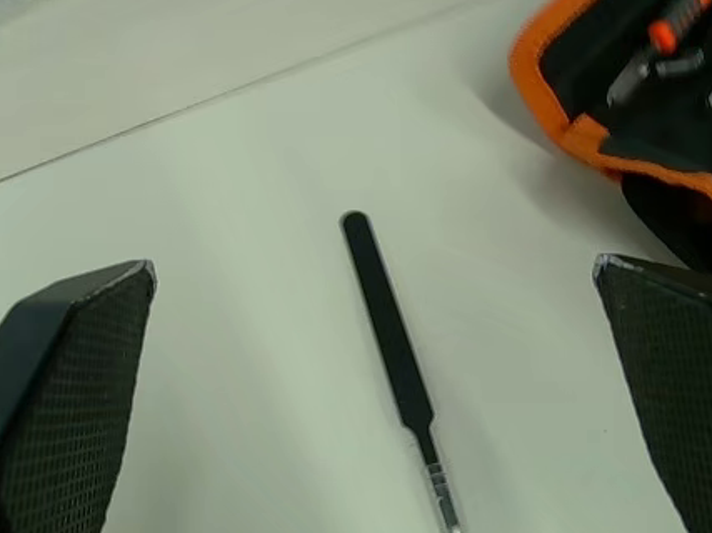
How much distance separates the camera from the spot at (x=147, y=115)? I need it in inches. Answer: 9.7 in
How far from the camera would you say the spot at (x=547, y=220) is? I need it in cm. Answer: 21.4 cm
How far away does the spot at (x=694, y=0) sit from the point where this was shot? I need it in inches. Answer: 9.3 in
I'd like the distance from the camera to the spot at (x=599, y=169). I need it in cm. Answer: 22.0 cm
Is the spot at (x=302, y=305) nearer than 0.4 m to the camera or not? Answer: Yes
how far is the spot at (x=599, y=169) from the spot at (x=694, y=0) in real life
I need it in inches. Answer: 3.1 in
